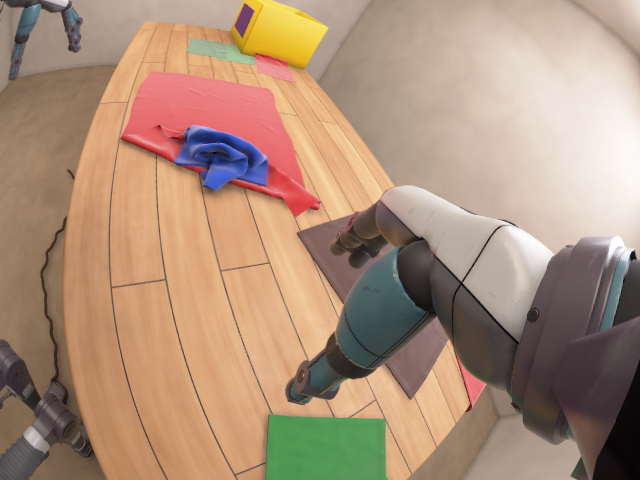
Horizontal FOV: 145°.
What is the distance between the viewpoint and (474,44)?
1408mm

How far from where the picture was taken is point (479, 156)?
165.2 centimetres

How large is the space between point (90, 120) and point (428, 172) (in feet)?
9.250

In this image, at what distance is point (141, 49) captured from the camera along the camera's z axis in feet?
2.231

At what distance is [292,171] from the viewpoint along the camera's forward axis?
67.1 centimetres

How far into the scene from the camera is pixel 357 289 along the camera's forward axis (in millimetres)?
107

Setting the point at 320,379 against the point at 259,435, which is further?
the point at 259,435

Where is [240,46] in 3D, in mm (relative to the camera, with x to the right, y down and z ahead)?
(-418, -1018, 1017)

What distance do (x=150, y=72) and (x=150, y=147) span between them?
47.1 centimetres

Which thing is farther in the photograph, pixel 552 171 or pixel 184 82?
pixel 552 171

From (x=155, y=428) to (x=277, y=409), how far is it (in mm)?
196

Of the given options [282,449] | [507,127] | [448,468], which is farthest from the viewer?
[507,127]

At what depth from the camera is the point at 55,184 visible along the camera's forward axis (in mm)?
871

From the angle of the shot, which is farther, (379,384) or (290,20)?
(290,20)

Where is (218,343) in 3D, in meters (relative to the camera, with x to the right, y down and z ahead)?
(-0.161, 0.164, 0.357)

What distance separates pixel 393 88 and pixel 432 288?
2695mm

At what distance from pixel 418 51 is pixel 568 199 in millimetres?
1863

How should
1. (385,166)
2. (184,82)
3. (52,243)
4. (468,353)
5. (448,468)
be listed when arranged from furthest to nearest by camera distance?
(385,166) → (448,468) → (52,243) → (184,82) → (468,353)

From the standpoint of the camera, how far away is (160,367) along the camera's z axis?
290 millimetres

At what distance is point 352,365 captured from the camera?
111 millimetres

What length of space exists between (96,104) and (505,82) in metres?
3.242

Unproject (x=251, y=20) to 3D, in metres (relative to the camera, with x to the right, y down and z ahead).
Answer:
(-0.345, -1.105, 0.906)

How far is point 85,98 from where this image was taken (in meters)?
1.226
